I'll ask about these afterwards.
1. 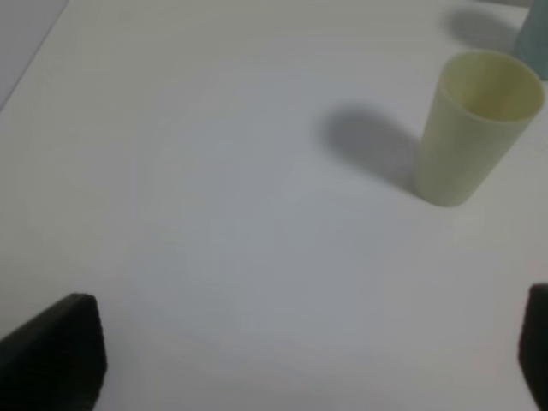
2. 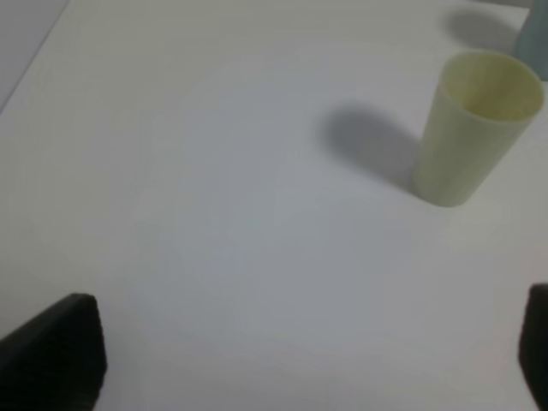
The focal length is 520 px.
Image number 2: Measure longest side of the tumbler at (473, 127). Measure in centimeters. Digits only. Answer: 11.6
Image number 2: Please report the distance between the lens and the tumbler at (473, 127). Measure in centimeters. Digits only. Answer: 30.8
